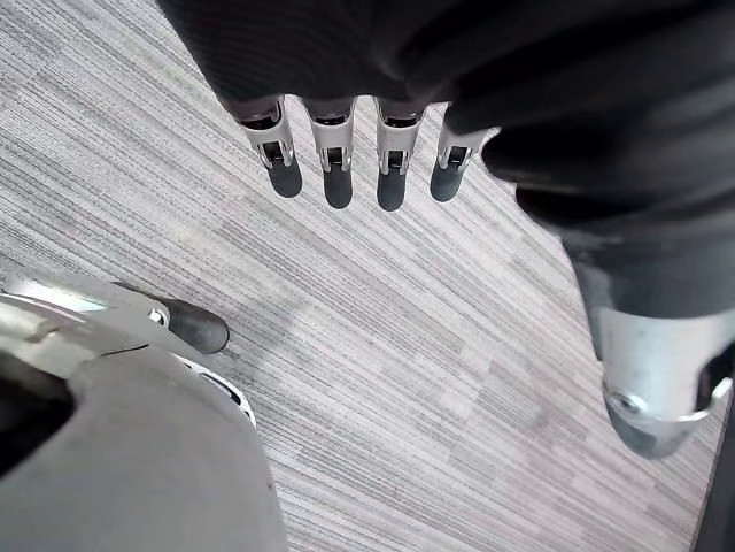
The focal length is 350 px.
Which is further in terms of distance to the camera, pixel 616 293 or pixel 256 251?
pixel 256 251

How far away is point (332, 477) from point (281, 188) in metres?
0.555

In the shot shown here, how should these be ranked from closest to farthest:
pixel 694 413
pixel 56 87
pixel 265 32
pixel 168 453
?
pixel 265 32 < pixel 694 413 < pixel 168 453 < pixel 56 87

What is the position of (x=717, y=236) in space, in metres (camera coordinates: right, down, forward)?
(0.059, -0.009, 0.060)

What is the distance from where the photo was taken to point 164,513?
10.1 centimetres

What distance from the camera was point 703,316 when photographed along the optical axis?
0.074 m

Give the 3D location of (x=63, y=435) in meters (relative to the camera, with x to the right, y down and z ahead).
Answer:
(-0.087, 0.041, 0.096)

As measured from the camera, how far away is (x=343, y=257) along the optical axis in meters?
0.599

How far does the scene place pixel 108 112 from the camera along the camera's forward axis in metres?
0.481

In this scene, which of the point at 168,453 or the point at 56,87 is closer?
the point at 168,453

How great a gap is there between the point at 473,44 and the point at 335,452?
2.024 ft

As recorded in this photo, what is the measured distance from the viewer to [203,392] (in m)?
0.179

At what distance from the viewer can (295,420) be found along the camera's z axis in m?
0.559

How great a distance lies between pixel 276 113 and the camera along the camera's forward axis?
109mm

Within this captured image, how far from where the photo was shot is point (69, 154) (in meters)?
0.463

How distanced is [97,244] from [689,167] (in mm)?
600

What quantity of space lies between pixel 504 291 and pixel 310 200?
435 millimetres

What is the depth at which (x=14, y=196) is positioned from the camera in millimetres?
441

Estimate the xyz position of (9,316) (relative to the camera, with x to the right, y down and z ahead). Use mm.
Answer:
(-145, 11, 135)

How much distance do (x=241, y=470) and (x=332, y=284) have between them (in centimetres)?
44.8

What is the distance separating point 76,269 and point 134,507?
50.6 centimetres

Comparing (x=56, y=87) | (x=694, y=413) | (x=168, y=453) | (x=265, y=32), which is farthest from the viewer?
(x=56, y=87)

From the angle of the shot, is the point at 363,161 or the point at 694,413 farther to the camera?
the point at 363,161
